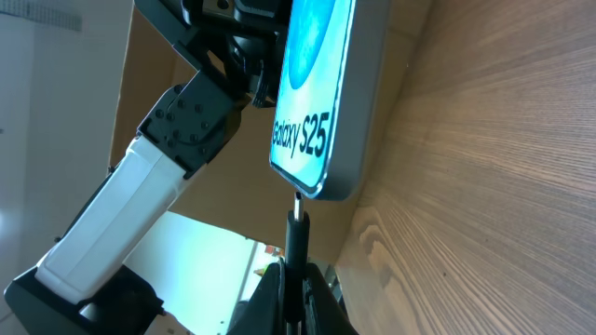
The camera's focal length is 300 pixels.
Query: Is pixel (238, 289) or the charger at pixel (296, 233) the nearer one?
Result: the charger at pixel (296, 233)
Query: what depth is pixel (474, 251) at
In meters, please.
Result: approx. 0.36 metres
Query: Quick one: depth of pixel (20, 25), in meters?
Result: approx. 2.16 metres
Query: Would you say pixel (310, 14) sits under 0.03 metres away from the camera?
Result: nope
Query: For the log: distance between pixel (223, 282) and pixel (20, 25), in meters?
Result: approx. 2.53 metres
Query: Which is farther from the spot the photo was taken from, pixel (301, 280) or pixel (49, 156)?
Result: pixel (49, 156)
Query: Estimate depth: pixel (223, 282). In meters, please.
Result: approx. 2.72 metres
